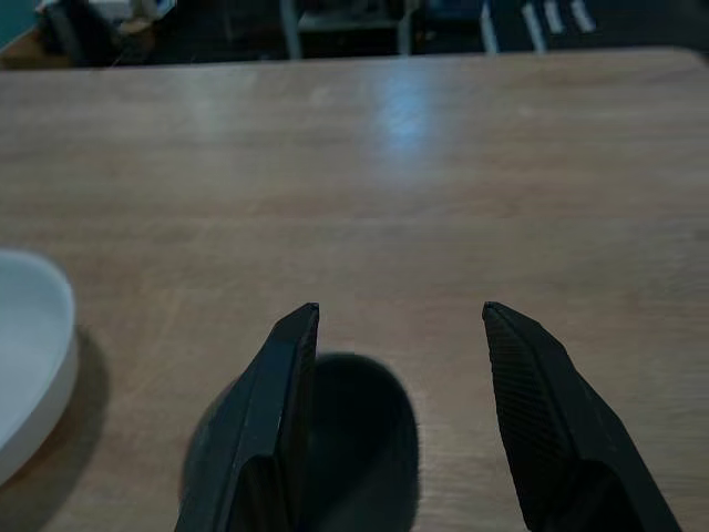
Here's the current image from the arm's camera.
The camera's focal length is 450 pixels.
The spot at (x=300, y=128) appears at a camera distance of 16.1 in.
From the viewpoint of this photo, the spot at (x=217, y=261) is 11.6 in away.
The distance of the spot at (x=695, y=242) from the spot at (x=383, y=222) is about 7.6 in.
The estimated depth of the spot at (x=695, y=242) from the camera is 10.8 in.
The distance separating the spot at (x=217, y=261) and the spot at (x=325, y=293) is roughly 3.1 in.
